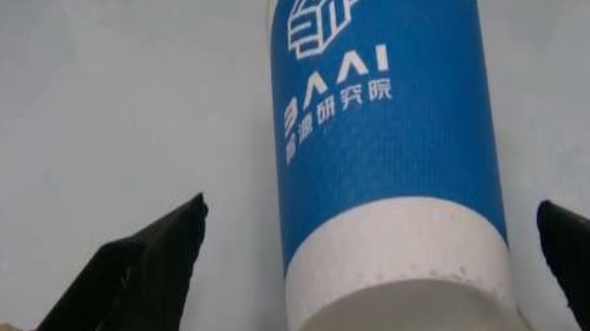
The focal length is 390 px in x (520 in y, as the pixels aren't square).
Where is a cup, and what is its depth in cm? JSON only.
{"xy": [388, 142], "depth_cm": 9.0}
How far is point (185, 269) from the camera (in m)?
0.10
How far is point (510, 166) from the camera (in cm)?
17.1
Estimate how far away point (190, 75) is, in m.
0.22
